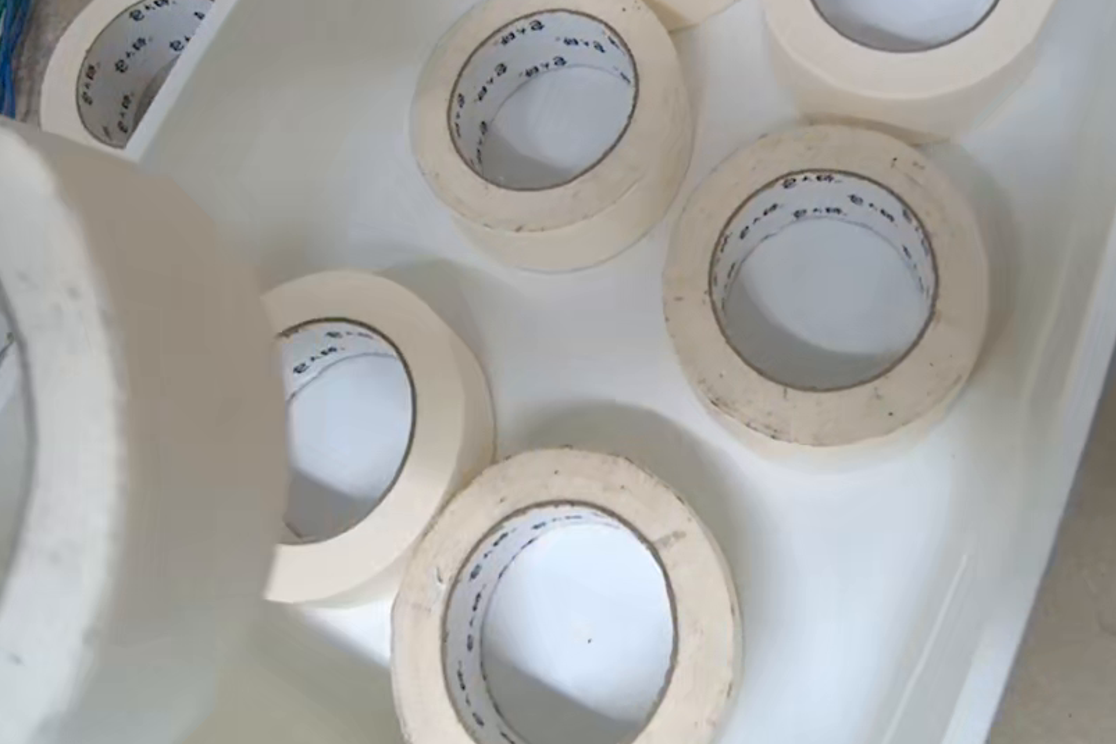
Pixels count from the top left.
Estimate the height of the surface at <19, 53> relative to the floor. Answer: 0.0 cm
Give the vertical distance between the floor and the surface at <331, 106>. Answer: 3.1 cm
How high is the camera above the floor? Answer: 35.5 cm
